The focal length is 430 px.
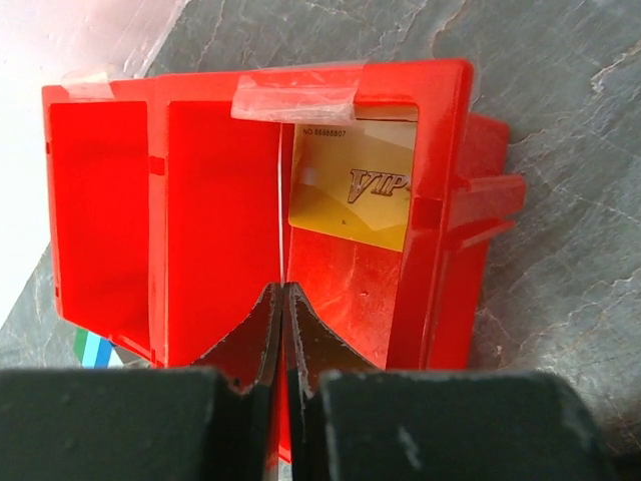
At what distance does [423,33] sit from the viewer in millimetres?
181

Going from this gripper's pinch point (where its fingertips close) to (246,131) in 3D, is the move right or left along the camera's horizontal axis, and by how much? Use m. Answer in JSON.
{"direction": "left", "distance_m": 0.020}

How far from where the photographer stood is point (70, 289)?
0.859 feet

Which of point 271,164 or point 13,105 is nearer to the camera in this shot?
point 271,164

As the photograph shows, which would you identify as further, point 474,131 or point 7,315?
point 7,315

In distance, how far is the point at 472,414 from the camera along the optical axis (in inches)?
1.29

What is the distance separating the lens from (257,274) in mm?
218

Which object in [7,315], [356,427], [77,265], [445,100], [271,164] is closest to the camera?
[356,427]

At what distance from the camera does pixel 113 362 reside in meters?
0.330

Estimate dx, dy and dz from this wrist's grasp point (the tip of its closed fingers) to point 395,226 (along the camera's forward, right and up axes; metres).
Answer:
(0.041, 0.045, 0.024)

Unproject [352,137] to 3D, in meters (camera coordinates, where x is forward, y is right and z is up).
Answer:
(0.198, 0.014, 0.047)

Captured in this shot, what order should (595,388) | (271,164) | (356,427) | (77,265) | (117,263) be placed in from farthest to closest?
(117,263)
(77,265)
(271,164)
(595,388)
(356,427)

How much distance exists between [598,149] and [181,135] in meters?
0.148

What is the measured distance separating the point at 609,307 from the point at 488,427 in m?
0.150

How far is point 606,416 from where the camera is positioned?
159 millimetres

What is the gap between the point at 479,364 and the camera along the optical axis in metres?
0.185

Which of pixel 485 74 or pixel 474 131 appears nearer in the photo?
pixel 474 131

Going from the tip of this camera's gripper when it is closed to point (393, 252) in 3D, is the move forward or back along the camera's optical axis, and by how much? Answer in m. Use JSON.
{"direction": "forward", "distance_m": 0.050}

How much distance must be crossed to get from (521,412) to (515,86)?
6.21 inches

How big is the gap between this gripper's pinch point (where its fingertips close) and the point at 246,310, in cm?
7.5

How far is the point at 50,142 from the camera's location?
0.234m

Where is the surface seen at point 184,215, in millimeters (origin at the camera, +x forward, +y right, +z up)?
(176, -57, 10)

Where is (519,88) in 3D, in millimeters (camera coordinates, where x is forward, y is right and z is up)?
(163, 72, 55)

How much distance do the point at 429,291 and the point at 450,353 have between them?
64mm

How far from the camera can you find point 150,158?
0.562 ft

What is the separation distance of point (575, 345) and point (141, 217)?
0.838 ft

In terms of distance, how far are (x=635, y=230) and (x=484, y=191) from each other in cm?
6.3
